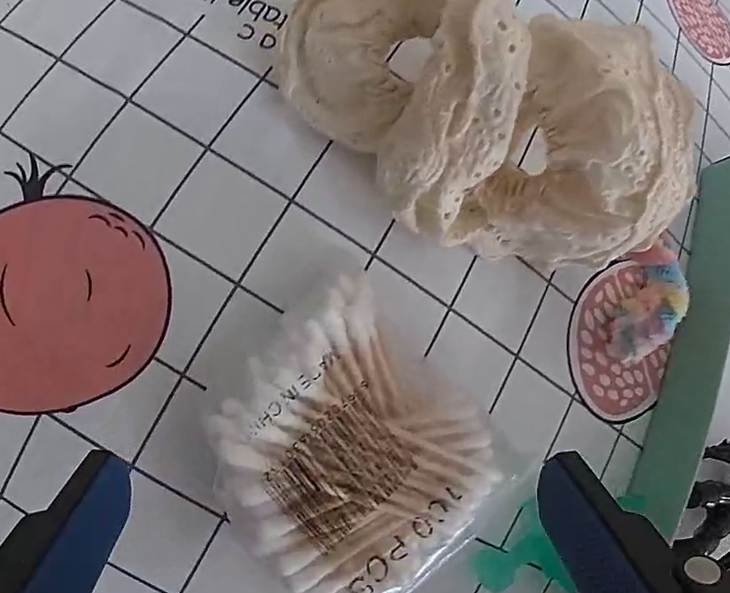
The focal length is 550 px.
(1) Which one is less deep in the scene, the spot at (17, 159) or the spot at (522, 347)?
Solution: I'd say the spot at (17, 159).
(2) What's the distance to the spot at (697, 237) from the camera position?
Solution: Somewhere near 21.3 cm.
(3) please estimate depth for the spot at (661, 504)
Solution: It's 16.4 cm away.
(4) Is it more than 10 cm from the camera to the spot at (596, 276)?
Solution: Yes
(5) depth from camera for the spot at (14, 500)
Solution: Depth: 11.8 cm.
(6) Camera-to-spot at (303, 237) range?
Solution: It's roughly 15.5 cm from the lens.
